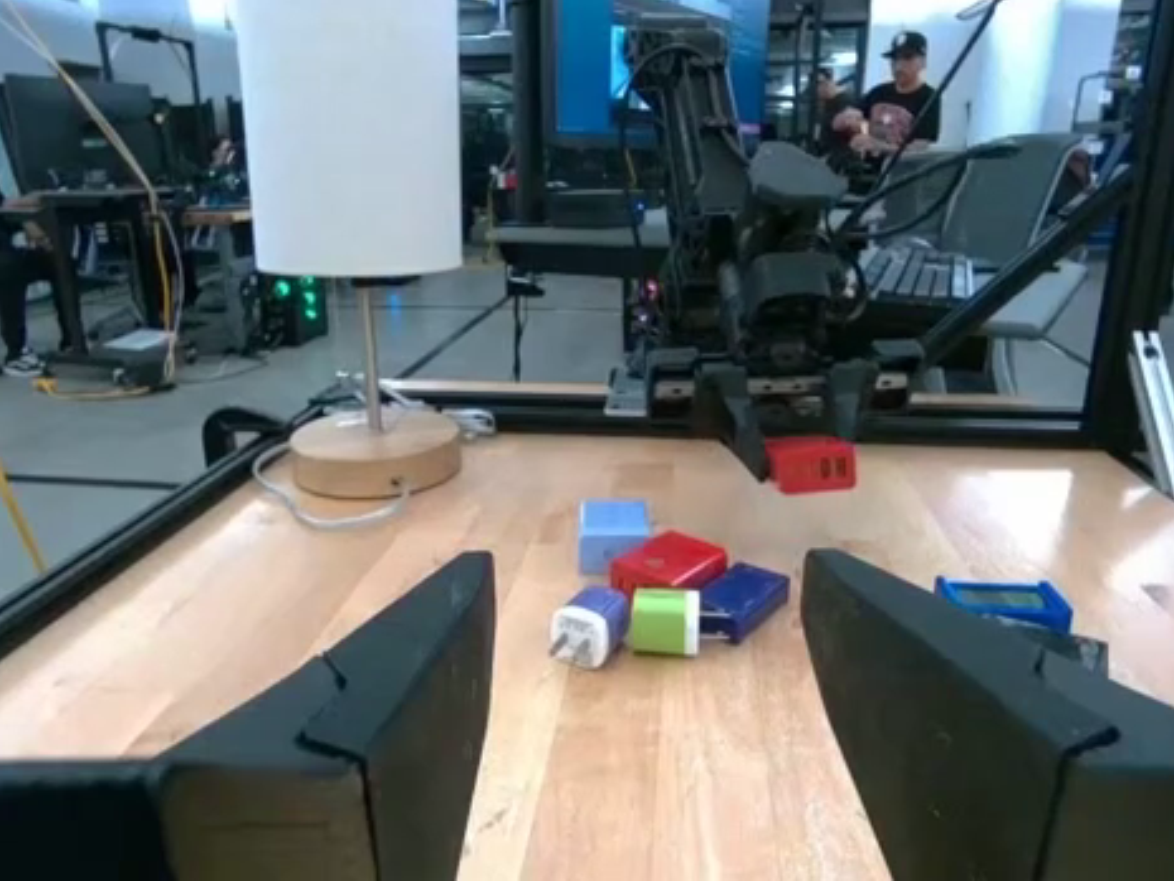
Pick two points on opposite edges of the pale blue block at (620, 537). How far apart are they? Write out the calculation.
Physical size ≈ 4.2 cm
Endpoints: (579, 537), (647, 537)
Size in the image = 647 - 579 = 68 px
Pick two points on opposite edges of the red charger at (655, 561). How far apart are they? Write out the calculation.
Physical size ≈ 6.6 cm
Endpoints: (611, 565), (725, 557)
Size in the image = √((725 - 611)² + (565 - 557)²) = 114 px
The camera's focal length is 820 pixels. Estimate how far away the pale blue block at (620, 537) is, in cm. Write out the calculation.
Distance = focal length × physical size / size in the image = 820 × 4.2 / 68 = 50.6 cm
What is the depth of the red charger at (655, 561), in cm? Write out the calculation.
Distance = focal length × physical size / size in the image = 820 × 6.6 / 114 = 47.5 cm
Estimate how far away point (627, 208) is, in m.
1.224
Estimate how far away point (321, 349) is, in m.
5.057
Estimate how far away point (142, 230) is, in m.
4.499
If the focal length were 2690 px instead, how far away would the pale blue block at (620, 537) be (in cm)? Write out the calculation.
Distance = focal length × physical size / size in the image = 2690 × 4.2 / 68 = 166.1 cm
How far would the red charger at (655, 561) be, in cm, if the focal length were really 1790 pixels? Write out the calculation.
Distance = focal length × physical size / size in the image = 1790 × 6.6 / 114 = 103.6 cm
